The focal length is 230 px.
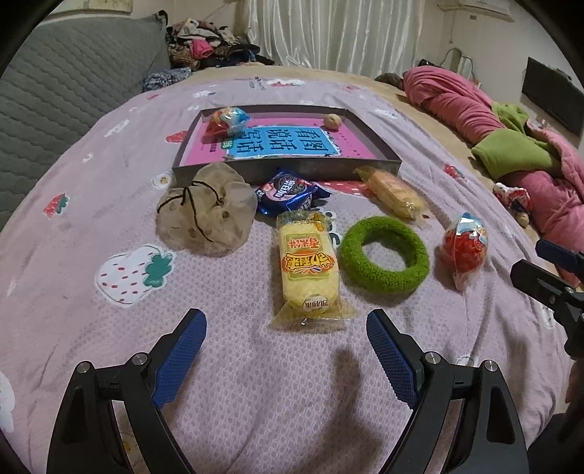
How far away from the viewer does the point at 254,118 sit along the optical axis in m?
0.395

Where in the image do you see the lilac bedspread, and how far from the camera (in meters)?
(255, 383), 0.119 meters

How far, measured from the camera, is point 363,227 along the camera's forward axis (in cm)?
18.8

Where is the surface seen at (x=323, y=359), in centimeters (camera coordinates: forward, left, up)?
(13.1, -2.2, -7.0)

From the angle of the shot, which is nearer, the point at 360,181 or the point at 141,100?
the point at 360,181

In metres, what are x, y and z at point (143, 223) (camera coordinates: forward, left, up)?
(0.201, 0.152, 0.028)

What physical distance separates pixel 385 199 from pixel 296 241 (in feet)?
0.433

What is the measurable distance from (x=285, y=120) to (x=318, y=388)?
0.441m

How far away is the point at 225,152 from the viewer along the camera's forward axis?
0.306 m

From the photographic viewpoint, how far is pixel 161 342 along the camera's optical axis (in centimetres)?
7.9

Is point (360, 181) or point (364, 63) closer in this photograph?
point (360, 181)

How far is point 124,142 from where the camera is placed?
327 mm

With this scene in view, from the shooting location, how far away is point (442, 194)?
273 mm

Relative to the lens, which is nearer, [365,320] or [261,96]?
[365,320]

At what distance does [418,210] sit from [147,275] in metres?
0.268

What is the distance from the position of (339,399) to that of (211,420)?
0.258 ft

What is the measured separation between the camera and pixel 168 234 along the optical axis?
0.192 m

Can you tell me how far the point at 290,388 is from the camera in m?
0.118

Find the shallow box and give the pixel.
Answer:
(387,155)
